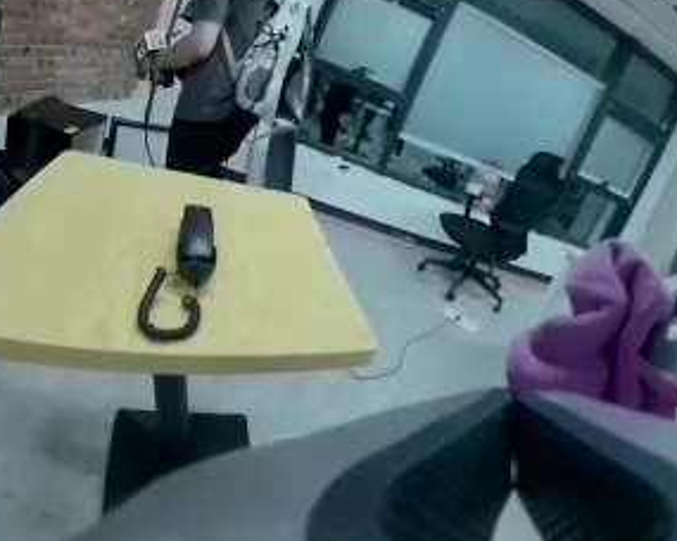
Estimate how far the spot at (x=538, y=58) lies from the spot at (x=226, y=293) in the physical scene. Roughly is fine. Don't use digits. Three hundred five centimetres.
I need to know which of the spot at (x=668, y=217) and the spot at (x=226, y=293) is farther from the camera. The spot at (x=668, y=217).
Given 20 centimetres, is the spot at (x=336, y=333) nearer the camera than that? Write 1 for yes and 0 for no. 0
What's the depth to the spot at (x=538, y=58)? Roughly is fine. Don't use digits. Two hundred thirty-four centimetres.
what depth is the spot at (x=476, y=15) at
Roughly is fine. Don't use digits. Two hundred thirty centimetres.
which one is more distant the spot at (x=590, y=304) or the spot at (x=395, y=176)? The spot at (x=395, y=176).
